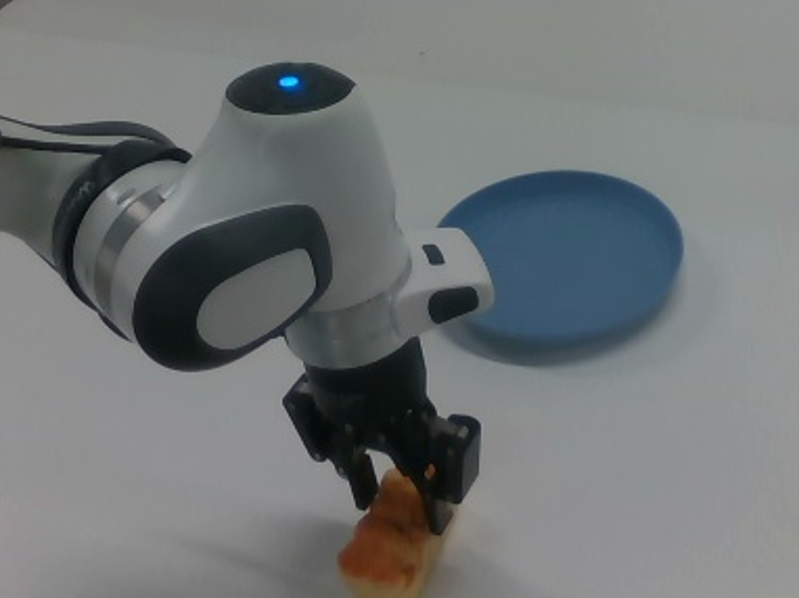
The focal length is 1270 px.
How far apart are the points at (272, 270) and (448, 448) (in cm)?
20.6
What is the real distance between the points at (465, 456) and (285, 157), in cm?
25.4
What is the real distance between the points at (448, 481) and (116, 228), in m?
0.29
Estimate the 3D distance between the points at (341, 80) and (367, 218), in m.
0.08
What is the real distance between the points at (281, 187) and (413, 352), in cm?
17.2
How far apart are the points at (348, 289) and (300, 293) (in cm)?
4.9
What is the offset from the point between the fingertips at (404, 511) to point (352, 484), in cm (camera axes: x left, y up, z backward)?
3.6, 2.1, 0.9
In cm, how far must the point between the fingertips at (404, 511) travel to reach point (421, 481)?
6.6
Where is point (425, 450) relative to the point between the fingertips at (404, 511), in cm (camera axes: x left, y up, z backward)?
-1.5, 5.4, 4.7
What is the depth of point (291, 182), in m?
0.67
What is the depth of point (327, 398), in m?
0.78
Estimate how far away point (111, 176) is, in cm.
69.3
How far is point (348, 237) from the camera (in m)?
0.70
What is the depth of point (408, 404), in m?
0.79
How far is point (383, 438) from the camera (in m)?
0.81
